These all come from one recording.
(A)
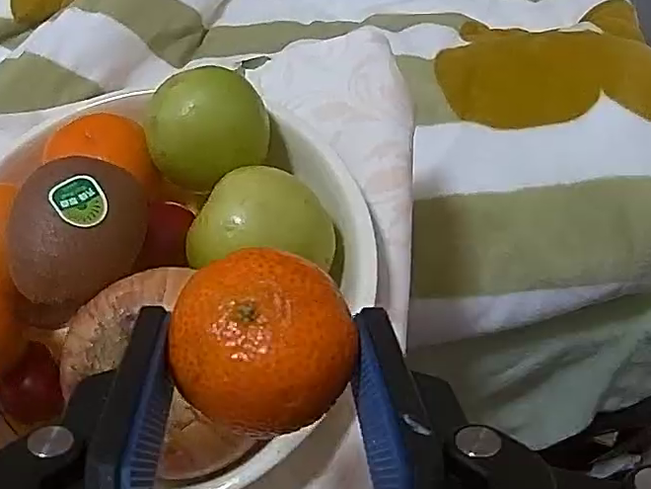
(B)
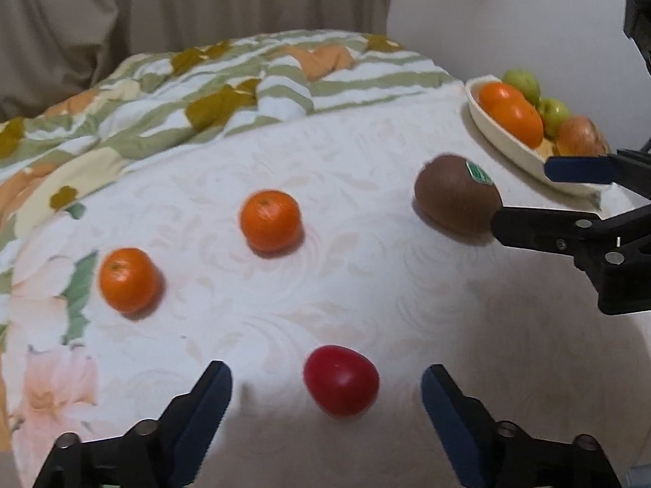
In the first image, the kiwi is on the left.
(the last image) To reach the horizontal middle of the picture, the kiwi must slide left.
